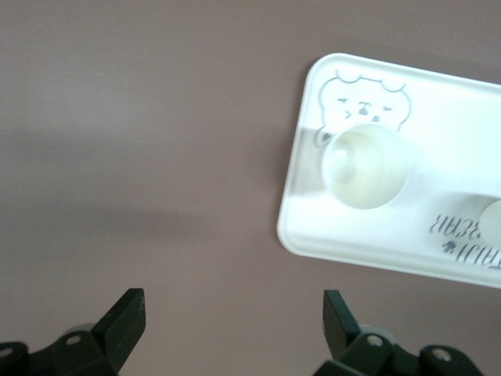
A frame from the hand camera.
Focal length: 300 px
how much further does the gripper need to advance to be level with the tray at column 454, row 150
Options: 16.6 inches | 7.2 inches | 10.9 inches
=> 7.2 inches
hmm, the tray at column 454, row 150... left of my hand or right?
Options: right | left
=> right
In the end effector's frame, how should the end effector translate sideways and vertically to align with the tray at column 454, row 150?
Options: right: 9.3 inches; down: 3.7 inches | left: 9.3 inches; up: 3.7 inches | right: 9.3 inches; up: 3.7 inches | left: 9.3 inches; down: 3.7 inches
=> right: 9.3 inches; up: 3.7 inches
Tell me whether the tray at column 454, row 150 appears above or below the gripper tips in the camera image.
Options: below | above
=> above
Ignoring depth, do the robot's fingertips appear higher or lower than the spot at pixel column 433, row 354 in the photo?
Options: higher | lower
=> higher
